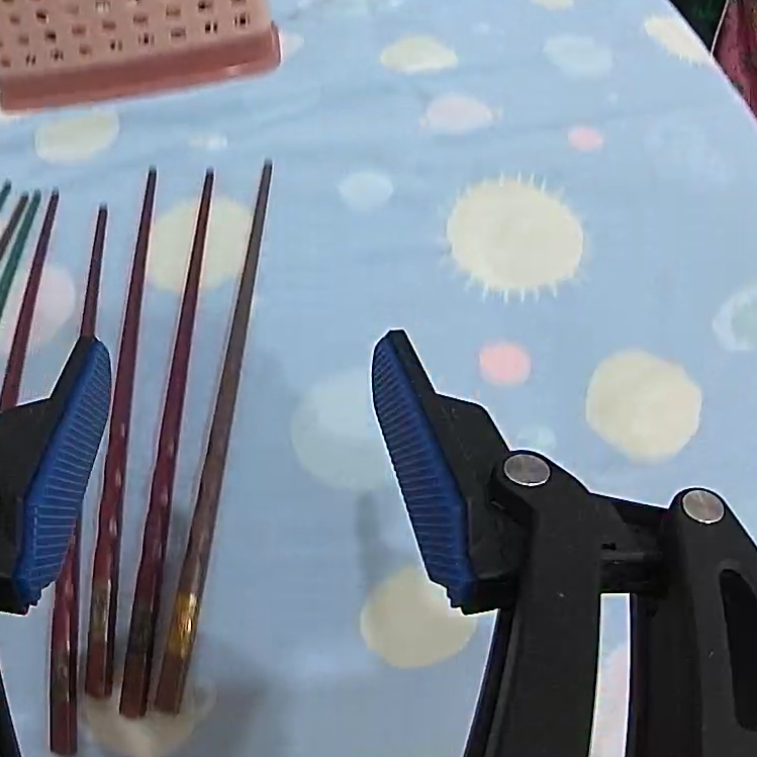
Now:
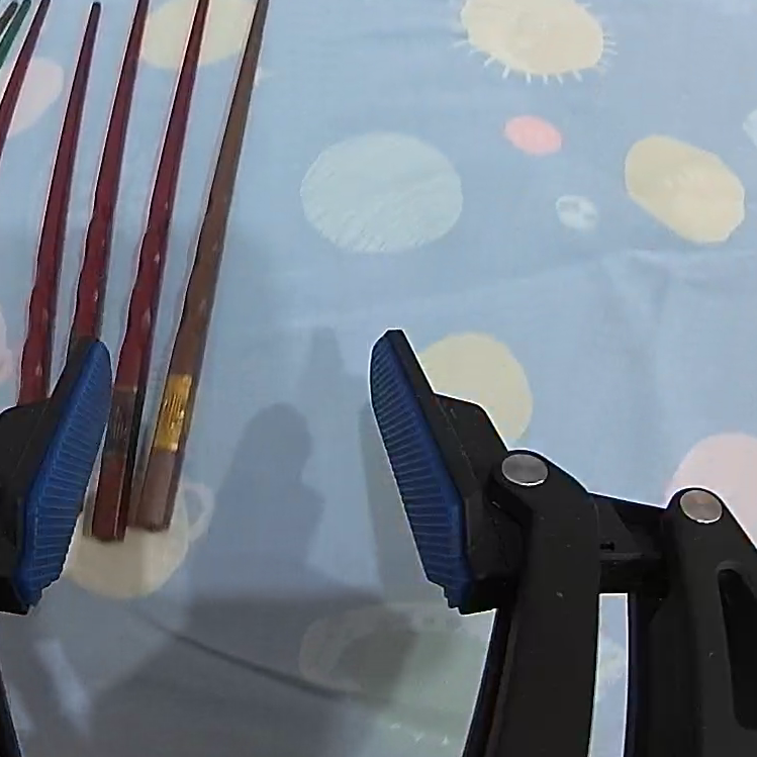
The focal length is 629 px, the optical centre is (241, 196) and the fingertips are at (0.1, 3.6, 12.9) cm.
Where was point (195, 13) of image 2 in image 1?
[196, 225]
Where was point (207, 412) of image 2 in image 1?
[209, 625]
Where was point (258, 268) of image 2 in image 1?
[253, 503]
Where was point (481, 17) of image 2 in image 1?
[466, 227]
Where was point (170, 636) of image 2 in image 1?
out of view
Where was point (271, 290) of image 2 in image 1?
[264, 522]
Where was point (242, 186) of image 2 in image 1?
[239, 420]
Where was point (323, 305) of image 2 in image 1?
[312, 537]
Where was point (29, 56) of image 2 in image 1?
[42, 262]
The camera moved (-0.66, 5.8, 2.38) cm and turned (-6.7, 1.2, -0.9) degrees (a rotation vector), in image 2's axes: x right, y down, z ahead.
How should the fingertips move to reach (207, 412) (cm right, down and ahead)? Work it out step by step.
In image 1: (209, 625)
Lens distortion: too large to triangulate
Estimated depth ~ 15.1 cm
Right of the camera ~ -0.9 cm
Down from the camera ~ 5.4 cm
Offset = (right, down, depth) - fingertips = (-0.9, 5.4, 15.1) - (0.1, 3.6, 12.9) = (-1.0, 1.8, 2.2) cm
Between the fingers? no
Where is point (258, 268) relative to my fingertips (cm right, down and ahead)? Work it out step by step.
In image 1: (253, 503)
Lens distortion: too large to triangulate
Estimated depth ~ 17.6 cm
Right of the camera = (x - centre x) * depth / focal length = (258 - 241) * 17.6 / 629 = 0.5 cm
Down from the camera = (y - centre y) * depth / focal length = (268 - 196) * 17.6 / 629 = 2.0 cm
Offset = (right, down, depth) - fingertips = (0.5, 2.0, 17.6) - (0.1, 3.6, 12.9) = (0.4, -1.6, 4.7) cm
Between the fingers? no
